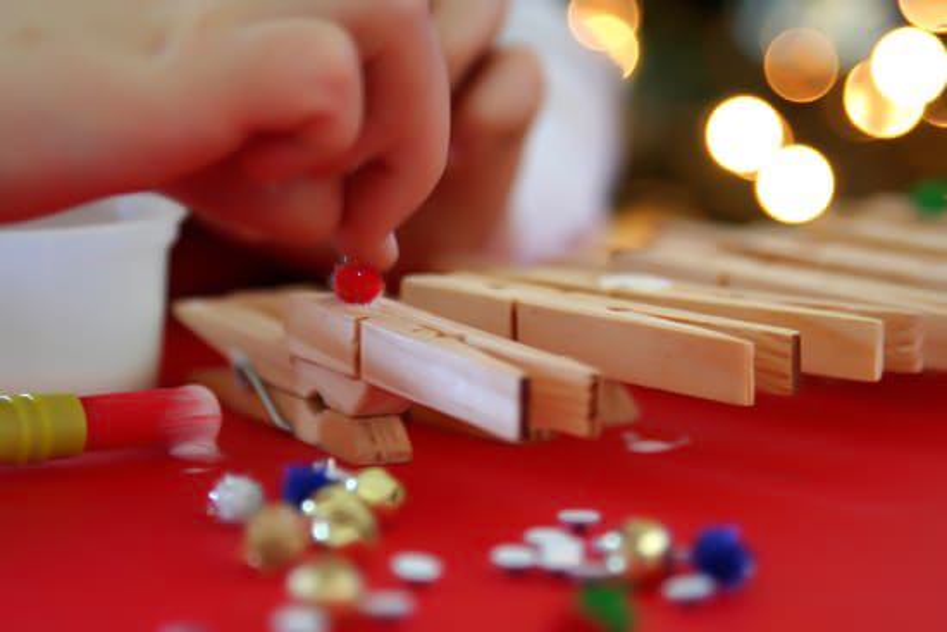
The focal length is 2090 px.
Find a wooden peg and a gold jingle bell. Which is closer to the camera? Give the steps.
Wooden peg: at (815, 326), depth ≈ 32.3 cm
Gold jingle bell: at (326, 582), depth ≈ 26.2 cm
Depths: 26.2 < 32.3
Closer to the camera: gold jingle bell
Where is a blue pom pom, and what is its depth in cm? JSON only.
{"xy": [722, 555], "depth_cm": 27.1}
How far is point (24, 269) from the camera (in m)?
0.331
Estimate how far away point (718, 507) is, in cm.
30.2
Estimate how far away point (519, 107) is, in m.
0.414
